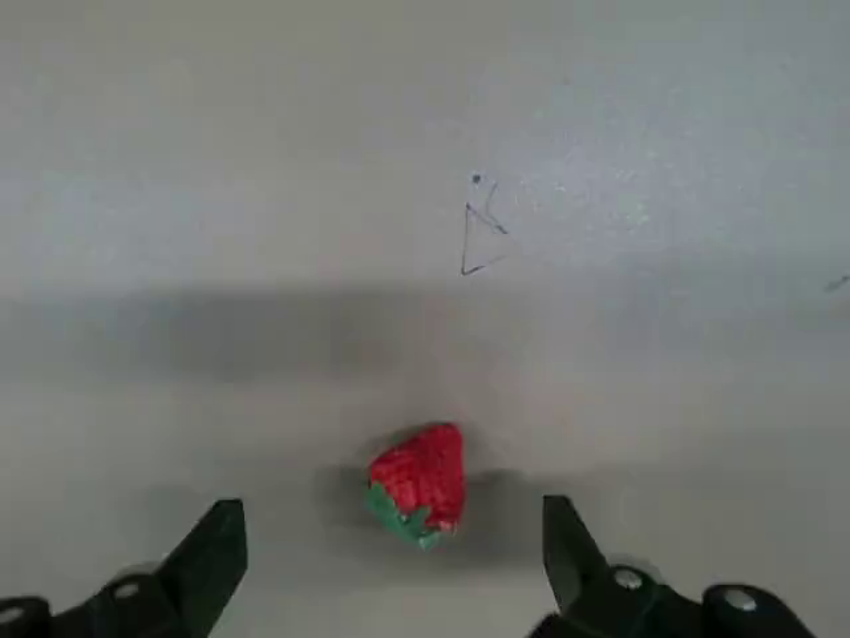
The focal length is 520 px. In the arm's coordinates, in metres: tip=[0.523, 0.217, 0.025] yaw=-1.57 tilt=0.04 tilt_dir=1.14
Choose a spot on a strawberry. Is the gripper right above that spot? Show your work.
Strawberry: pixel (419, 485)
Going straight down, the gripper lands at: (398, 501)
Gap right in the image ≈ 0.006 m
Gap up in the image ≈ 0.006 m
Image right, in the arm's axes = (cos(yaw), sin(yaw)) = (cos(-1.57), sin(-1.57)) = (0.001, -1.000)
Image up, in the arm's axes = (-sin(yaw), cos(yaw)) = (1.000, 0.001)
Move = gap right · image right + gap up · image up = 0.006 · (0.001, -1.000) + 0.006 · (1.000, 0.001) = (0.006, -0.006) m
Target = tip + move = (0.523, 0.217) + (0.006, -0.006) = (0.529, 0.211) m
Length of the move = √(0.006² + (-0.006)²) = 0.008 m
Lined up (within 0.02 m)? 0.008 < 0.02, so yes
